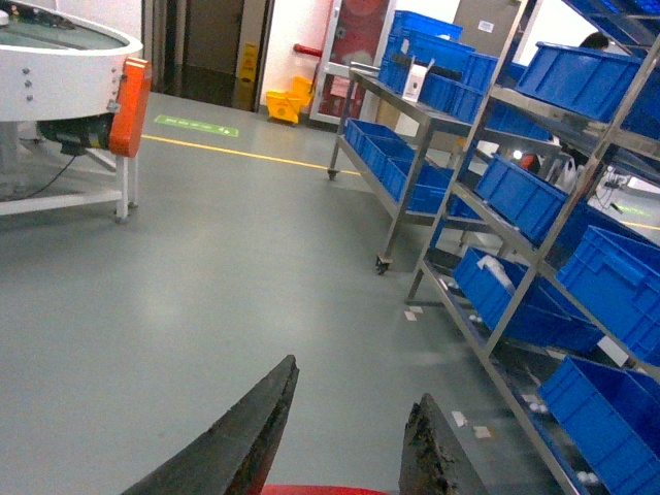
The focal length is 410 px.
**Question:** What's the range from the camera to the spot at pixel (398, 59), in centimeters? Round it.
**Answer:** I'd estimate 264 cm.

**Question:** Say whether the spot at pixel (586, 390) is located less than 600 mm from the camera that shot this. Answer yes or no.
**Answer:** no

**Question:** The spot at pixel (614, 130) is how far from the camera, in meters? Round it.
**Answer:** Around 1.09 m.

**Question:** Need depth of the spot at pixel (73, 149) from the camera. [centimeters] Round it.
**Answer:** Estimated at 185 cm.

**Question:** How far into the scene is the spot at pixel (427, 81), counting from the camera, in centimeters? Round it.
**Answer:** Approximately 245 cm.

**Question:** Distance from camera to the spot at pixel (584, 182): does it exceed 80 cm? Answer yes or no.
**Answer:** yes

